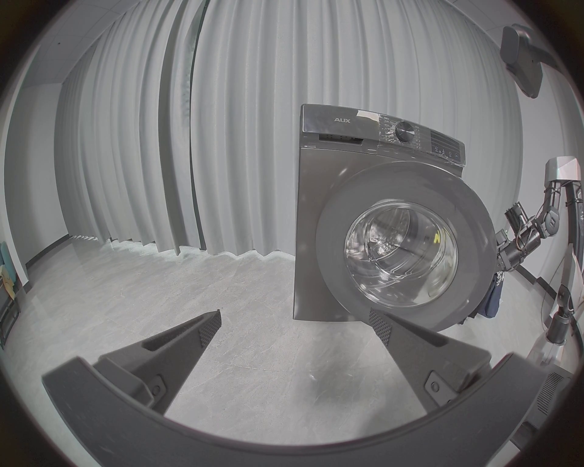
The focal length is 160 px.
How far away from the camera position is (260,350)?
549mm

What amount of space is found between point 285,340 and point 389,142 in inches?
31.84

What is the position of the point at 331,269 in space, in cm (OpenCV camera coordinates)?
(13.0, 12.2, 50.7)

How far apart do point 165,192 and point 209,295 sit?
73.9cm

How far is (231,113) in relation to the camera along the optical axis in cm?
79.4

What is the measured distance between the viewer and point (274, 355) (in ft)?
1.748

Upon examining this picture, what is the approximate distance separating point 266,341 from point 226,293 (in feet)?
1.253

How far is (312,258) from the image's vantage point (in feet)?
1.748

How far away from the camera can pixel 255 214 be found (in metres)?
1.086

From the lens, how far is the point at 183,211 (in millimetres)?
1054

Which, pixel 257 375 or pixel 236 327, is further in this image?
pixel 236 327

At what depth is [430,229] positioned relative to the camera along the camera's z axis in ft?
1.529

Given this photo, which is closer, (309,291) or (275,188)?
(309,291)

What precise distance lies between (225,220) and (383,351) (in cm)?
119.9

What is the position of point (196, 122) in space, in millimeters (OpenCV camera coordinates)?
(-604, -704, 780)

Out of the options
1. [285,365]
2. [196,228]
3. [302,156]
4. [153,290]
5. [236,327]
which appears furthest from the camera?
[196,228]

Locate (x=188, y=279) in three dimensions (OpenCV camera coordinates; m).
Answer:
(-0.684, 0.308, 0.907)

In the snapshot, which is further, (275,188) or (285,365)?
(275,188)

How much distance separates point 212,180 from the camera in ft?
3.235

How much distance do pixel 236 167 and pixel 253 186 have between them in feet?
0.555

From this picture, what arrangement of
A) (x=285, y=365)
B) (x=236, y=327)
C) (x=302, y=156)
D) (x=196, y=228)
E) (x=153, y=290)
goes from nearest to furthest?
1. (x=302, y=156)
2. (x=285, y=365)
3. (x=236, y=327)
4. (x=153, y=290)
5. (x=196, y=228)

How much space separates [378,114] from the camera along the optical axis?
340mm

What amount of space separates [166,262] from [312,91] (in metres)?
1.594
